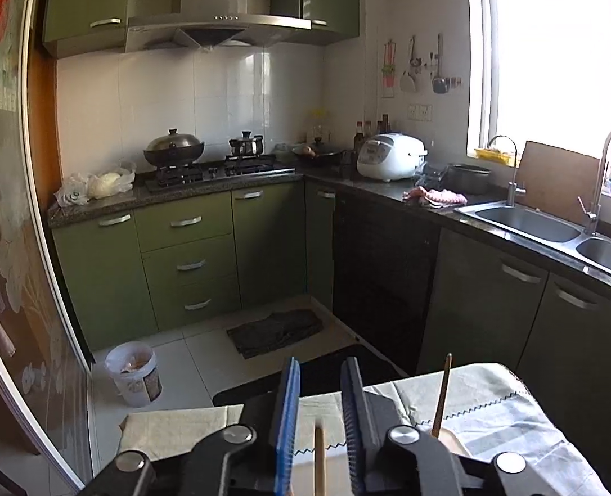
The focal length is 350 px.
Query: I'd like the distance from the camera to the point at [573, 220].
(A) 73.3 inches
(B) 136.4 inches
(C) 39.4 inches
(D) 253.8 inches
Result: C
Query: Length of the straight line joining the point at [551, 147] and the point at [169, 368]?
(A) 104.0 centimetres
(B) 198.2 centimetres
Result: B
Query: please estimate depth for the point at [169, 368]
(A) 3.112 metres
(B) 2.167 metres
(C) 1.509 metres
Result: C
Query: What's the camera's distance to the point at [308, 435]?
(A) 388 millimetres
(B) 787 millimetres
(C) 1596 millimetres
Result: A
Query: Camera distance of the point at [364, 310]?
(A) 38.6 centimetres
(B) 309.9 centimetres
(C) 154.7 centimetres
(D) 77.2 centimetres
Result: C
